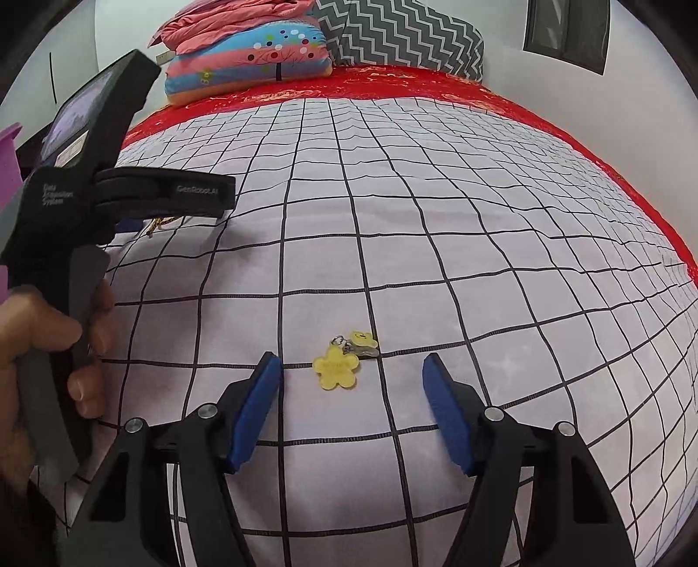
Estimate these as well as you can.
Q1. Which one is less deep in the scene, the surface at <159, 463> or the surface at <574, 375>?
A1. The nearer one is the surface at <159, 463>.

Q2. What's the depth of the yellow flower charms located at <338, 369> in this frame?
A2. I'd estimate 11.3 centimeters.

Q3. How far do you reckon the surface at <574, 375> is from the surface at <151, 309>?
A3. My estimate is 24.6 centimeters.

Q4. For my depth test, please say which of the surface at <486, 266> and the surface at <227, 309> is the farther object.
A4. That's the surface at <486, 266>.

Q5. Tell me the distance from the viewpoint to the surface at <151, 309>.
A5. I'd say 12.9 centimeters.

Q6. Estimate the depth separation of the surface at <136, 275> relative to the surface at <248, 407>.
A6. That's about 6.8 centimeters.

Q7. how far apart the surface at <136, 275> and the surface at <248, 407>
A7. Looks like 14.6 centimeters.

